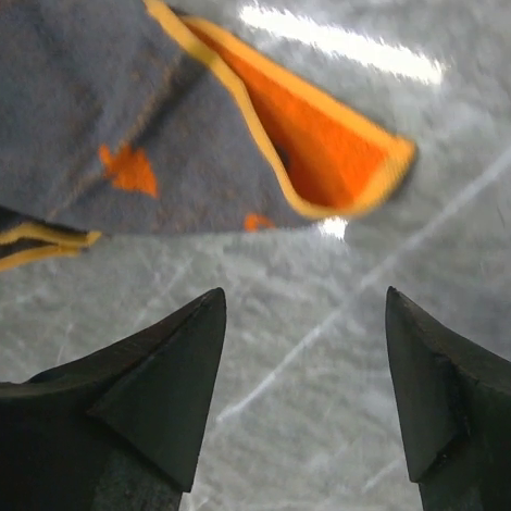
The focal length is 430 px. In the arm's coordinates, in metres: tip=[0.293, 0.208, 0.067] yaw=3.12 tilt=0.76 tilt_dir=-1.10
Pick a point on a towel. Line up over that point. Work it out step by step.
Towel: at (120, 114)
Going straight down, the gripper lands at: (357, 263)
Error right in the picture: about -0.110 m
Error up in the picture: about 0.069 m
Picture right, in the arm's axes = (cos(yaw), sin(yaw)) = (cos(3.12), sin(3.12)) = (-1.000, 0.022)
Picture up, in the arm's axes = (-sin(yaw), cos(yaw)) = (-0.022, -1.000)
Move = error right * picture right + error up * picture up = -0.110 * (-1.000, 0.022) + 0.069 * (-0.022, -1.000) = (0.108, -0.071) m
Target = tip + move = (0.293, 0.208) + (0.108, -0.071) = (0.401, 0.137) m
Length of the move = sqrt(0.108^2 + (-0.071)^2) = 0.129 m
Lined up before moving (within 0.02 m)? 0.129 >= 0.02, so no
